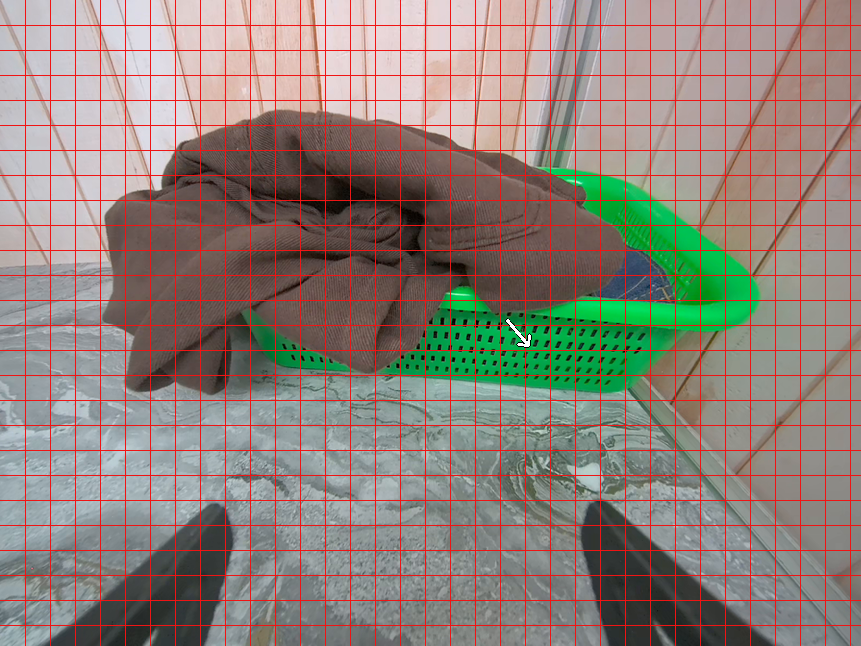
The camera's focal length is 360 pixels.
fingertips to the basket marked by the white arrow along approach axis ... 0.14 metres
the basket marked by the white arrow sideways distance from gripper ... Right: 0.08 metres
